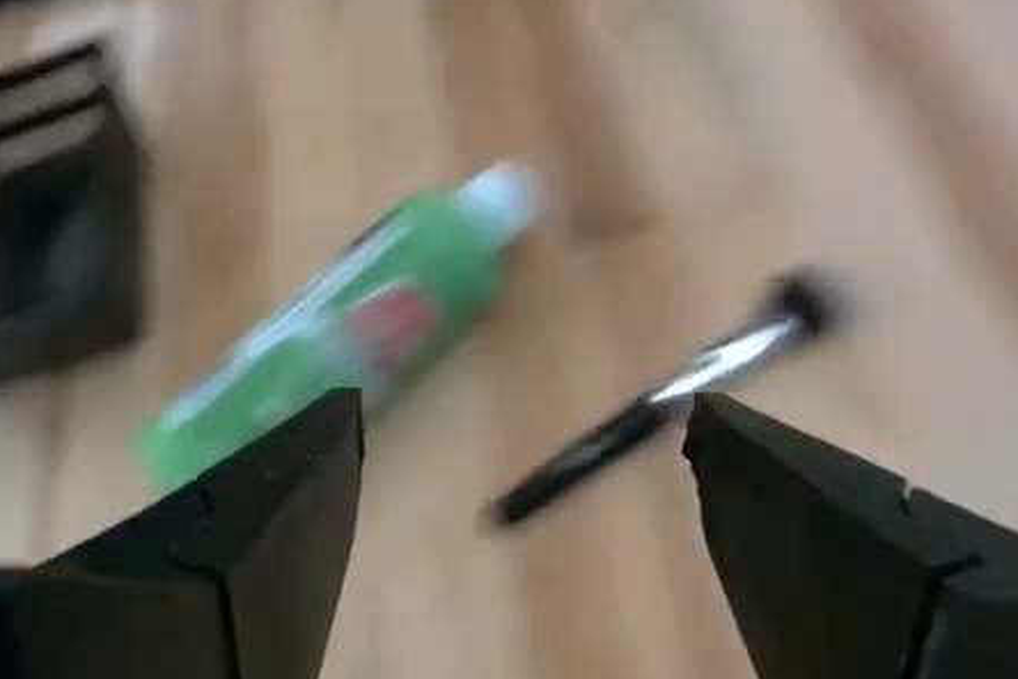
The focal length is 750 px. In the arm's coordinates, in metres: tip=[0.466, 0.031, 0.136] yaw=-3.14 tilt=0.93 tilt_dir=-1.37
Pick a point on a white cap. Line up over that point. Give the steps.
White cap: at (496, 198)
Going straight down, the gripper lands at: (605, 590)
Gap right in the image ≈ -0.023 m
Gap up in the image ≈ 0.127 m
Image right, in the arm's axes = (cos(yaw), sin(yaw)) = (cos(-3.14), sin(-3.14)) = (-1.000, -0.002)
Image up, in the arm's axes = (-sin(yaw), cos(yaw)) = (0.002, -1.000)
Move = gap right × image right + gap up × image up = -0.023 × (-1.000, -0.002) + 0.127 × (0.002, -1.000) = (0.023, -0.127) m
Goal = tip + move = (0.466, 0.031) + (0.023, -0.127) = (0.489, -0.096) m
Length of the move = √(0.023² + (-0.127)²) = 0.129 m
Lined up before the move (within 0.02 m)? 0.129 ≥ 0.02, so no
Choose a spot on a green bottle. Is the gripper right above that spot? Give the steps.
Green bottle: at (390, 303)
Going straight down, the gripper lands at: (605, 590)
Gap right in the image ≈ -0.059 m
Gap up in the image ≈ 0.085 m
Image right, in the arm's axes = (cos(yaw), sin(yaw)) = (cos(-3.14), sin(-3.14)) = (-1.000, -0.002)
Image up, in the arm's axes = (-sin(yaw), cos(yaw)) = (0.002, -1.000)
Move = gap right × image right + gap up × image up = -0.059 × (-1.000, -0.002) + 0.085 × (0.002, -1.000) = (0.059, -0.085) m
Goal = tip + move = (0.466, 0.031) + (0.059, -0.085) = (0.525, -0.054) m
Length of the move = √(0.059² + (-0.085)²) = 0.103 m
Lined up (within 0.02 m)? 0.103 ≥ 0.02, so no
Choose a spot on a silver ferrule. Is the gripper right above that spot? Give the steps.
Silver ferrule: at (737, 356)
Going straight down, the gripper lands at: (605, 590)
Gap right in the image ≈ 0.051 m
Gap up in the image ≈ 0.070 m
Image right, in the arm's axes = (cos(yaw), sin(yaw)) = (cos(-3.14), sin(-3.14)) = (-1.000, -0.002)
Image up, in the arm's axes = (-sin(yaw), cos(yaw)) = (0.002, -1.000)
Move = gap right × image right + gap up × image up = 0.051 × (-1.000, -0.002) + 0.070 × (0.002, -1.000) = (-0.051, -0.070) m
Goal = tip + move = (0.466, 0.031) + (-0.051, -0.070) = (0.415, -0.039) m
Length of the move = √((-0.051)² + (-0.070)²) = 0.087 m
Lined up (within 0.02 m)? 0.087 ≥ 0.02, so no
